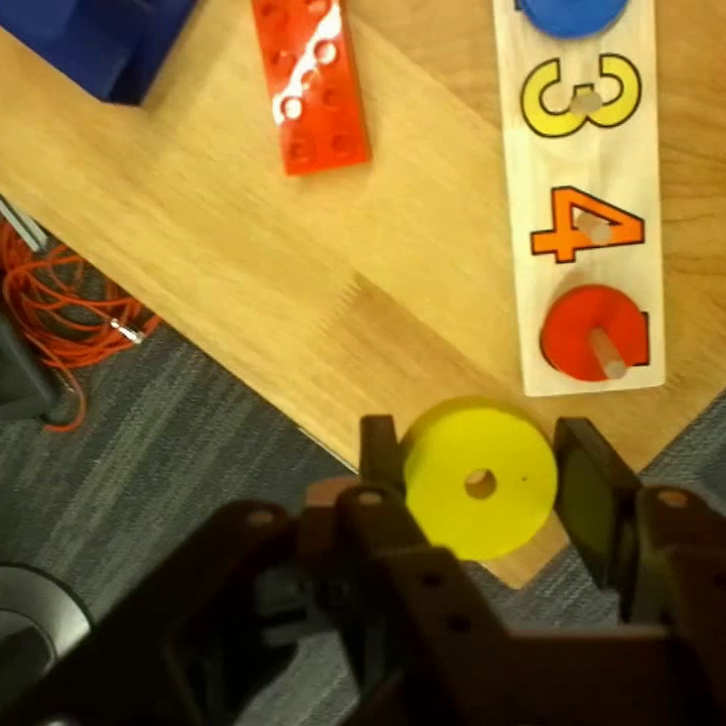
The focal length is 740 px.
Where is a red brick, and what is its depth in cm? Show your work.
Pixel: (313, 91)
Opposite edges: (267, 89), (356, 73)
Size in pixels = √((356 - 267)² + (89 - 73)²) = 90 px
True size ≈ 3.3 cm
Depth = focal length × true size / size in pixels = 740 × 3.3 / 90 = 27.1 cm
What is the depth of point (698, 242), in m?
0.281
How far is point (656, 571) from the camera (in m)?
0.106
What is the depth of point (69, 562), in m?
1.467
